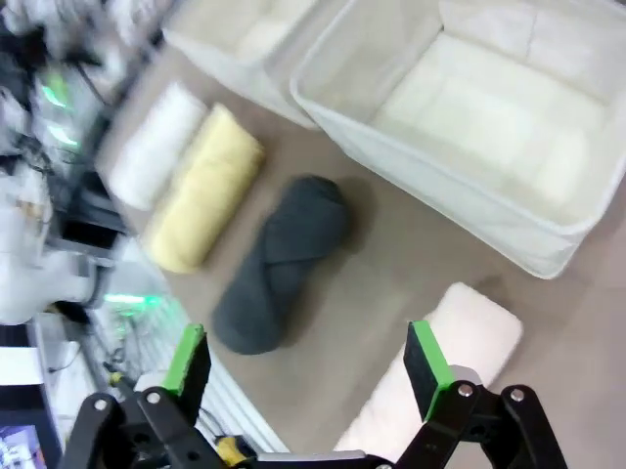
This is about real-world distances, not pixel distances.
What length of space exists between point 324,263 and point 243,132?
7.64 inches

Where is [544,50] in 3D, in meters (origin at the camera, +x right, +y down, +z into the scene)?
(0.241, -0.200, 0.277)

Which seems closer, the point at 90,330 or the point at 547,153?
the point at 547,153

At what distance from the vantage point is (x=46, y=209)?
1462 millimetres

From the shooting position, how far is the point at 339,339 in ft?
1.216

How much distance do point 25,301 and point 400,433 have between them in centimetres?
67.7

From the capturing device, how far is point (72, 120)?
1.599 m

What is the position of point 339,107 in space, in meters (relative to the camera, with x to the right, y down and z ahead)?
(0.028, -0.144, 0.363)

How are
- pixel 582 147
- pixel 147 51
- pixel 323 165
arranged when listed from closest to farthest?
pixel 582 147
pixel 323 165
pixel 147 51

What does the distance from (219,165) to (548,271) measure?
38.4cm

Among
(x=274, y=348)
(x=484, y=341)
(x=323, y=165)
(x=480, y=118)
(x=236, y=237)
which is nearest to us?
(x=484, y=341)

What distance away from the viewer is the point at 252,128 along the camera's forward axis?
1.653 feet

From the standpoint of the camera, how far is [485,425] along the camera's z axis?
0.289ft

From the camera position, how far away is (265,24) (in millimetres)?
544

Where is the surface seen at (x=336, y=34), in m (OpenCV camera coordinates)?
(0.023, -0.208, 0.314)

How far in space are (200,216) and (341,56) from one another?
10.42 inches

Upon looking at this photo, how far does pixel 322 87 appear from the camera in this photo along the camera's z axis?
339 millimetres

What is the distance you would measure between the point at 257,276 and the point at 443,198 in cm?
19.2

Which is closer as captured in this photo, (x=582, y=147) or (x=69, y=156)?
(x=582, y=147)

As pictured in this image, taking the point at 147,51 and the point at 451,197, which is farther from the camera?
the point at 147,51

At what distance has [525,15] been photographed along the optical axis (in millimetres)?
255

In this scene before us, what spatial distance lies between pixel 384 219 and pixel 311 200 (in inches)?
3.32

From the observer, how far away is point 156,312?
769 mm
